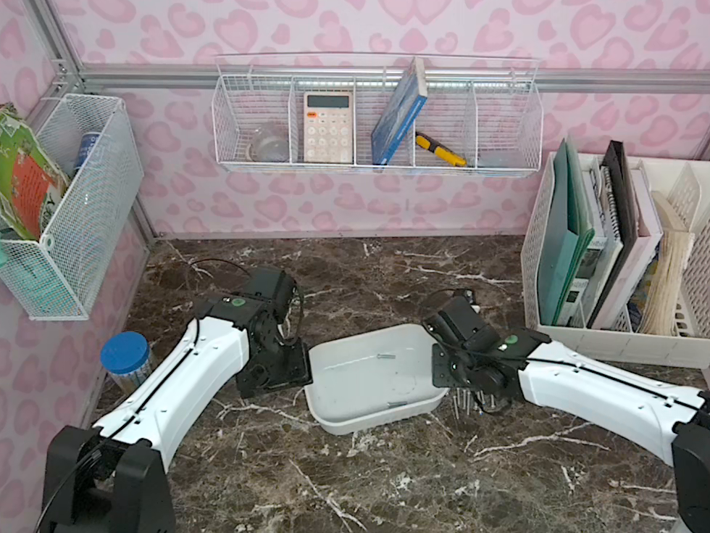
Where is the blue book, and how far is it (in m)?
(409, 99), 0.884 m
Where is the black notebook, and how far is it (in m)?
(616, 183), 0.892 m
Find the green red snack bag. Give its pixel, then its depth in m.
(26, 183), 0.771 m
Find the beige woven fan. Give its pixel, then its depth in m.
(677, 243), 0.915 m
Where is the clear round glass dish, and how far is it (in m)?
(269, 149), 0.956 m
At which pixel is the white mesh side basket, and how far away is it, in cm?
(60, 273), 74.2 cm
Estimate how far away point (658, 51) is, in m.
0.96
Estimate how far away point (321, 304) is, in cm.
111.8
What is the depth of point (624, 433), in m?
0.53
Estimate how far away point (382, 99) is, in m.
0.99
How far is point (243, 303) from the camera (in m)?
0.63
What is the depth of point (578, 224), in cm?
81.2
